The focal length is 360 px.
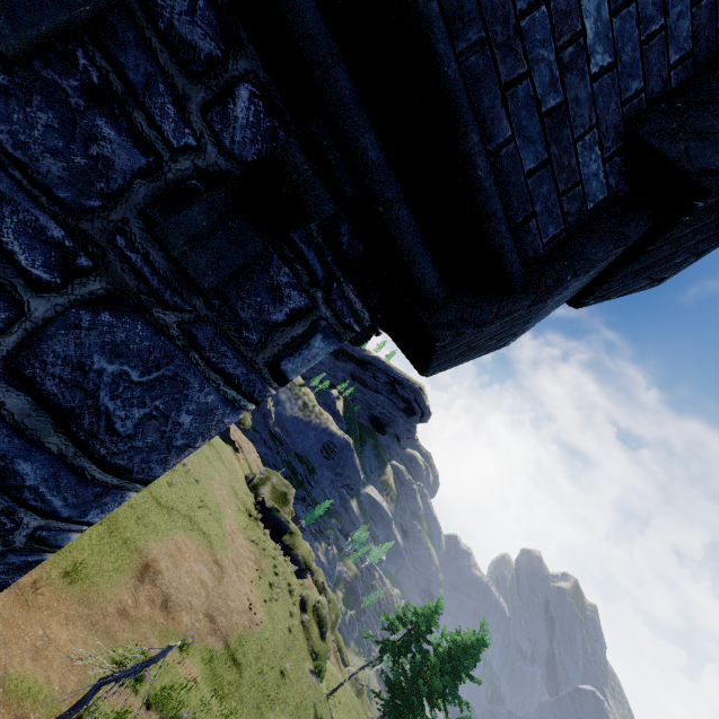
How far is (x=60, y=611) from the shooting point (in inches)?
559

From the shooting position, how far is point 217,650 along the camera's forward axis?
2210cm

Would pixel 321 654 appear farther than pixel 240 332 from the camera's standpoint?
Yes

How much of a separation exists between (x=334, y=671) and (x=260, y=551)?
14973 mm

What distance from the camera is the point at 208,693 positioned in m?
18.5

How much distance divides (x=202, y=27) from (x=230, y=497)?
47.4 meters

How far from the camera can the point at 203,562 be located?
86.8 feet

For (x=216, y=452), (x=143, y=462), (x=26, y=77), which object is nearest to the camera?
(x=26, y=77)

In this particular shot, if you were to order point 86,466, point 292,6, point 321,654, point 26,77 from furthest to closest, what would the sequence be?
point 321,654 → point 86,466 → point 26,77 → point 292,6

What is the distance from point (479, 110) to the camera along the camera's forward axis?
4.96 ft

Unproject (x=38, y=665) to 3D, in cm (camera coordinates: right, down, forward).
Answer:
(-1058, 1009, 1190)

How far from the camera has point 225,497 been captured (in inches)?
1601

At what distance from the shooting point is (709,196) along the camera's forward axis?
1.67 meters

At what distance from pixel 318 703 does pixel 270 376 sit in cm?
3625

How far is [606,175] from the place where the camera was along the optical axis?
186 centimetres

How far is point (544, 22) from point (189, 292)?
77.0 inches

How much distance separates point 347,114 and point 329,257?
28.6 inches

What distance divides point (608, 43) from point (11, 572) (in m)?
4.15

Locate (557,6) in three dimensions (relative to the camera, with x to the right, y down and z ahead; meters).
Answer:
(0.80, -1.44, 1.47)

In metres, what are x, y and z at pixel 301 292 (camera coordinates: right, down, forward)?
(-0.32, -0.37, 2.03)

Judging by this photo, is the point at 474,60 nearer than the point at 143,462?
Yes

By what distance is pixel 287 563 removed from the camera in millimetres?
38636
